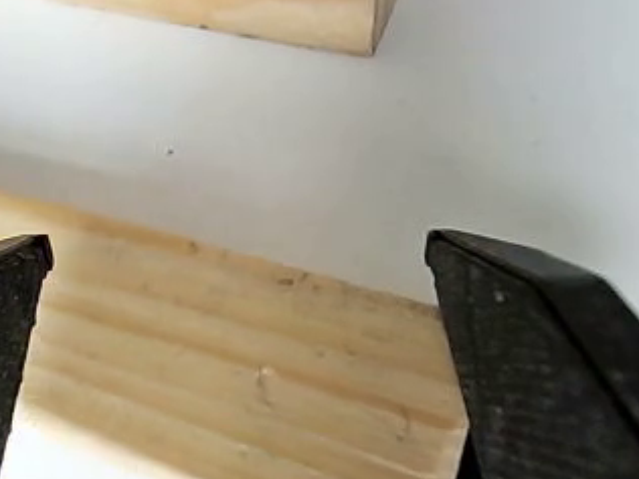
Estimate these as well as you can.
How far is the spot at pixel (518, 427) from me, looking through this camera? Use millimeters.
77 millimeters
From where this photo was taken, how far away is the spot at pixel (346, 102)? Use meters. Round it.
0.13 meters
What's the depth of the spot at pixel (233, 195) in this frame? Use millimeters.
127 millimeters
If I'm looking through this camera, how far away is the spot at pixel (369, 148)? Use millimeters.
130 millimeters
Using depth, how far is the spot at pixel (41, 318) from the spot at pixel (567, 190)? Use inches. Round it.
4 inches
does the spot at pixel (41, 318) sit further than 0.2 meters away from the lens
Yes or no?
no
